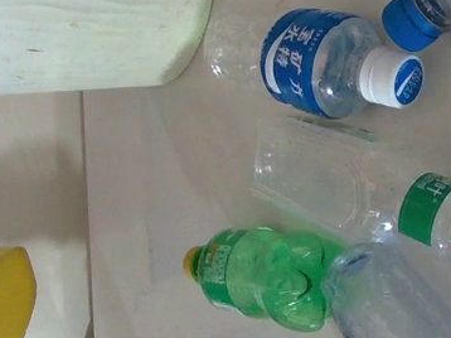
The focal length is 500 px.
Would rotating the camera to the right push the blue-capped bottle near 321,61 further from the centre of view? No.
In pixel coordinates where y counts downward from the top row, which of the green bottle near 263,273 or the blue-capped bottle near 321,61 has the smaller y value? The blue-capped bottle.
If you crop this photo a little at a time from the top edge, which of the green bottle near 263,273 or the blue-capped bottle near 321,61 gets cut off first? The blue-capped bottle.
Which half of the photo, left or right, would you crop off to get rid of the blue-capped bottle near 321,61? Right.
